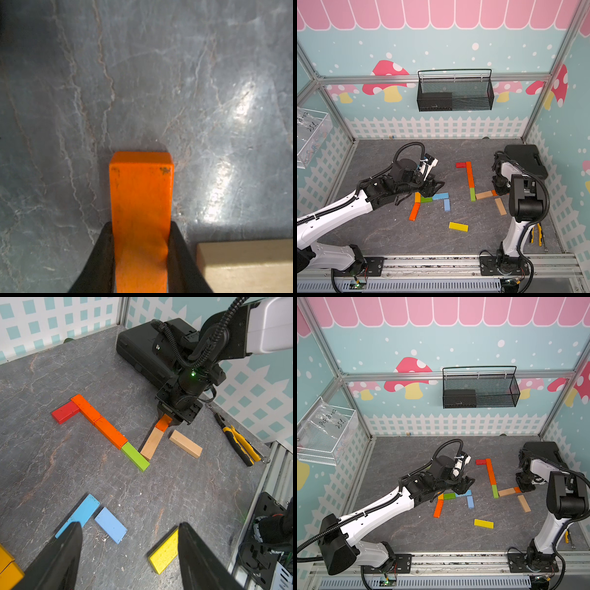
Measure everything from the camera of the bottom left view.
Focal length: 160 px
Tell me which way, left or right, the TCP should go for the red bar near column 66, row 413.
left
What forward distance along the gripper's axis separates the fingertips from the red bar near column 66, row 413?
32.2 centimetres
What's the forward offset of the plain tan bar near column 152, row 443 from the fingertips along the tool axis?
30.4 centimetres
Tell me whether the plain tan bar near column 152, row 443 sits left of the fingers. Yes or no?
no
